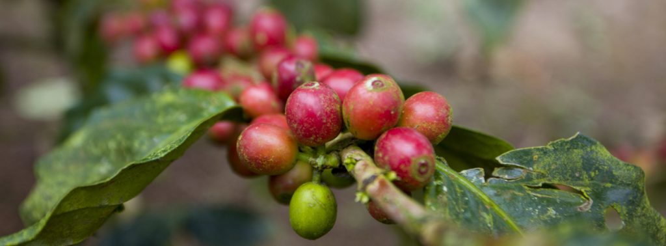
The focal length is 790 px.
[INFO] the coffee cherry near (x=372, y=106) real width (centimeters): 1.3
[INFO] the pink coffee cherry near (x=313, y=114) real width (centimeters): 1.3
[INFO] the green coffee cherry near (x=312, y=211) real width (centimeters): 1.1
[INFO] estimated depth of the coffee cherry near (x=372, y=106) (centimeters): 17.6
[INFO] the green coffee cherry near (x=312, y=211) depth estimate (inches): 7.0
